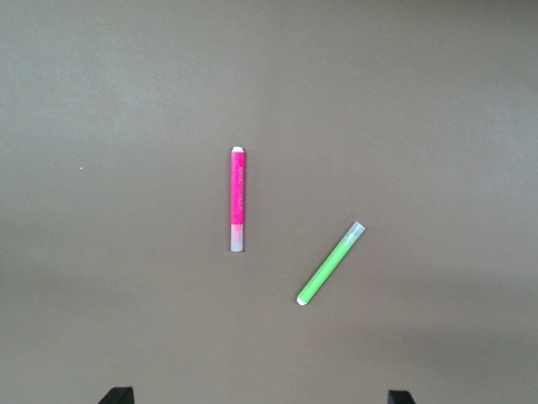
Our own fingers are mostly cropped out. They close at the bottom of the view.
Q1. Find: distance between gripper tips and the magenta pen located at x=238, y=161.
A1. 417 mm

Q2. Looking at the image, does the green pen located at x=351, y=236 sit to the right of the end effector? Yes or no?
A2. Yes

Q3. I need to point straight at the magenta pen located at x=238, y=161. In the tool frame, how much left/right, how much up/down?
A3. Left: 56 mm; up: 119 mm

